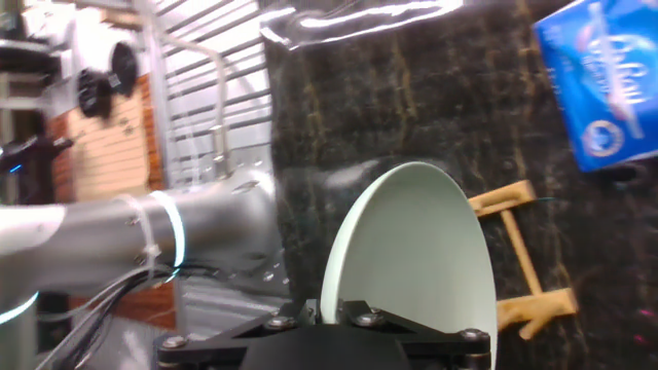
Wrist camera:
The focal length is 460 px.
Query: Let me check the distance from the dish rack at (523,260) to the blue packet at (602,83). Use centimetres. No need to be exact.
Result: approx. 19 cm
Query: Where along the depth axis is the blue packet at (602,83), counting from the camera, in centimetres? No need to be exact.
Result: approx. 38 cm
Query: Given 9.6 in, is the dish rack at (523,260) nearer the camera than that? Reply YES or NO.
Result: NO
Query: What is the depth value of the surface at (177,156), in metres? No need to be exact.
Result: approx. 0.86 m
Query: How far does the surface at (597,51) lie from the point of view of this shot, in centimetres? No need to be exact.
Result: approx. 38 cm
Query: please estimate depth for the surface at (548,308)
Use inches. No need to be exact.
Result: approx. 18 in
